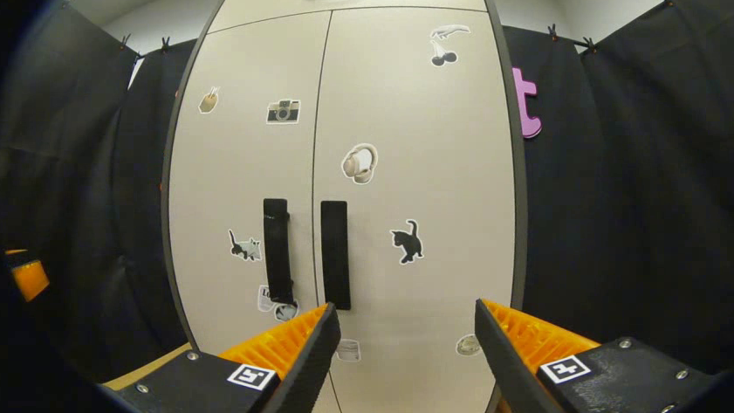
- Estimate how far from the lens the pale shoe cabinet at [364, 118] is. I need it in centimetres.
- About 34.1 centimetres.
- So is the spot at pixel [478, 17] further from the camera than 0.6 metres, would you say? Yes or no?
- No
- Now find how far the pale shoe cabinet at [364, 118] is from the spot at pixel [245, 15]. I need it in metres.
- Looks like 0.357 metres.
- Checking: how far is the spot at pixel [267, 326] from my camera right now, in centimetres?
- 36.0 centimetres.
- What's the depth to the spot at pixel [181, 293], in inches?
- Estimated at 14.9 inches.
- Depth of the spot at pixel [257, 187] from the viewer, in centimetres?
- It's 35.7 centimetres away.
